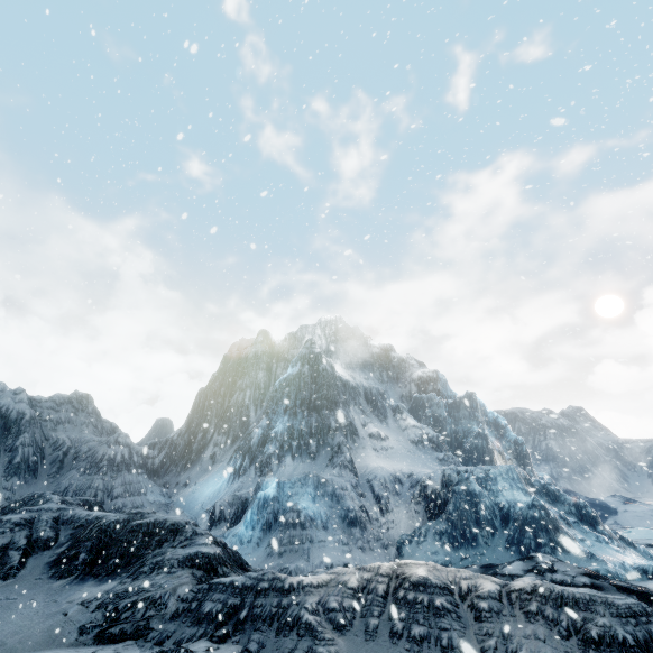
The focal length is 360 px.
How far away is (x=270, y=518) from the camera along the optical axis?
19.7m

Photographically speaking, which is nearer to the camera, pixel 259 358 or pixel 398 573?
pixel 398 573

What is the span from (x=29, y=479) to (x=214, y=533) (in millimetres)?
13814

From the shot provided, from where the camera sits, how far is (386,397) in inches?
1704

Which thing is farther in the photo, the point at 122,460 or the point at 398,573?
the point at 122,460

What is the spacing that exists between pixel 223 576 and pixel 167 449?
115ft

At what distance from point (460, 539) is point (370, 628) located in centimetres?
1337

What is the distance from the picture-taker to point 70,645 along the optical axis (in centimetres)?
797

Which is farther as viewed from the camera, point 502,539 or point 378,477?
point 378,477

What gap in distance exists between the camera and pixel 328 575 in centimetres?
1045

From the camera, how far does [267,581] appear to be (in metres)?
9.67

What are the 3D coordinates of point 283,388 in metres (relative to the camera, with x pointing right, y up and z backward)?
(-4.40, -6.59, -35.94)

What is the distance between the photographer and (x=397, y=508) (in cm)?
2216

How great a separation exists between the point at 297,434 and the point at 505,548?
18.0 m

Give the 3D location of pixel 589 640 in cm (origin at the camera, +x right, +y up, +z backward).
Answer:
(491, -592, -670)

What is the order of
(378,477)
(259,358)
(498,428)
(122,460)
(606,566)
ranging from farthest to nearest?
(259,358)
(498,428)
(122,460)
(378,477)
(606,566)

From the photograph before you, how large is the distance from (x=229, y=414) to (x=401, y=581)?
3504 cm

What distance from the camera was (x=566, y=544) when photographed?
1731 centimetres

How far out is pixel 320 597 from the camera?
9.31 meters

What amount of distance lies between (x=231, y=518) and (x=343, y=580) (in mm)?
14637

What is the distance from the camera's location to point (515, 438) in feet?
129

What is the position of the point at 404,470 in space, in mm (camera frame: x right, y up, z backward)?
(5993, -11382, -27637)

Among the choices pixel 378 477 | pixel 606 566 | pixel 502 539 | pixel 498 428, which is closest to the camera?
pixel 606 566
